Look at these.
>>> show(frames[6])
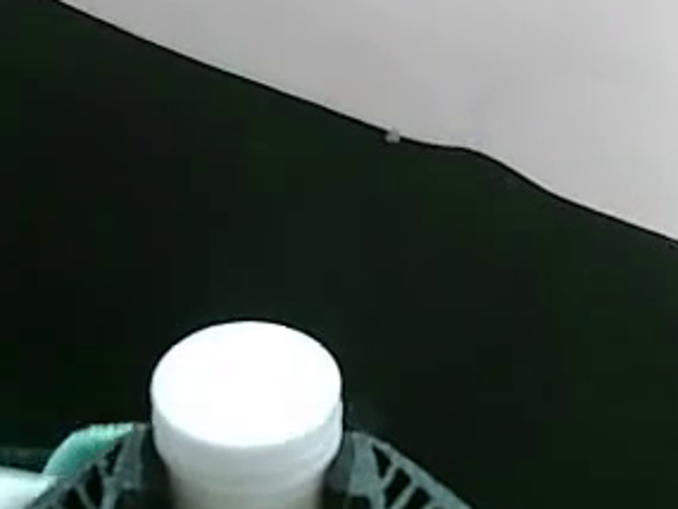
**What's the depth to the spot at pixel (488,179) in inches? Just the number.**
20.7

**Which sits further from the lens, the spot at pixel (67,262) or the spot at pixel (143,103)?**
spot at pixel (143,103)

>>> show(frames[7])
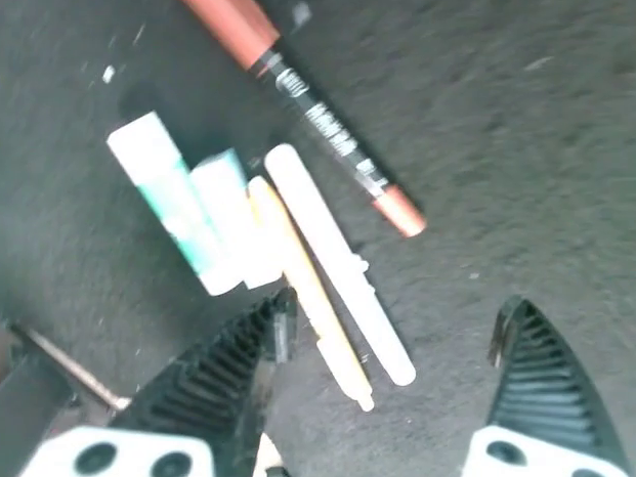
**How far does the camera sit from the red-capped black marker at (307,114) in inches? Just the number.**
7.5

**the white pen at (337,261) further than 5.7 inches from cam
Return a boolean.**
true

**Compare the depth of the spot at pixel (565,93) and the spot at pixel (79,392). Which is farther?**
spot at pixel (79,392)

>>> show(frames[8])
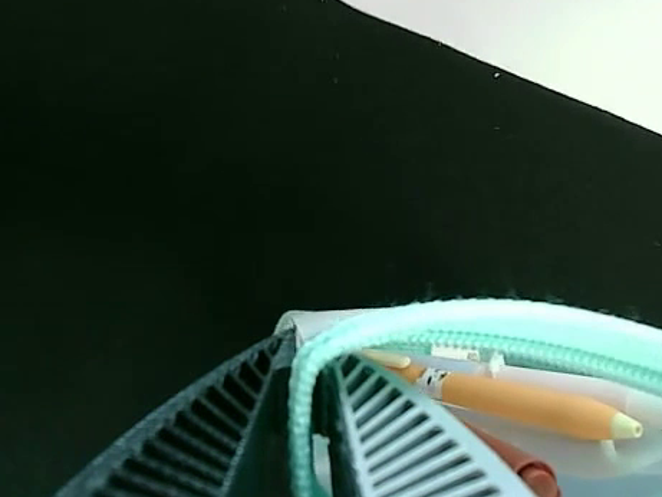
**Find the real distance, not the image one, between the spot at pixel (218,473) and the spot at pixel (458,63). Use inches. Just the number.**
11.0

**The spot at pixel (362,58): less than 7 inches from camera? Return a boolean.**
false

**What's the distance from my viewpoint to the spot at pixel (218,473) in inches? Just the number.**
3.8

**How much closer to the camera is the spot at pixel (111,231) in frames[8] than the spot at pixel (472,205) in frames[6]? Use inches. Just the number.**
9.4

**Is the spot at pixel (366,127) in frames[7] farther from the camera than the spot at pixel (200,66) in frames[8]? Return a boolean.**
false

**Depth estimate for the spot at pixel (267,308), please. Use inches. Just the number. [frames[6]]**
19.0

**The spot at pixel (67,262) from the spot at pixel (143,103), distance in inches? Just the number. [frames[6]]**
4.7

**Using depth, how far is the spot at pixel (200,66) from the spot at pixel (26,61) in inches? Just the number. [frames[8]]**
2.9

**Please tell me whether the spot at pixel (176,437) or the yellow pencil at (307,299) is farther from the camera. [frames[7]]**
yellow pencil at (307,299)

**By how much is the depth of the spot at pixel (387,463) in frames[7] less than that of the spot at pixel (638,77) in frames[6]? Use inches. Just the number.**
6.7

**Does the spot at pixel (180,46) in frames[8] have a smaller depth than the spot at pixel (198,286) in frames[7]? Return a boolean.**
false

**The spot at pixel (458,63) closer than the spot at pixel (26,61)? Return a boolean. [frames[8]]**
false

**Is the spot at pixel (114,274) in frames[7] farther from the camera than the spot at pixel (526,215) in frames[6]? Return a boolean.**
false

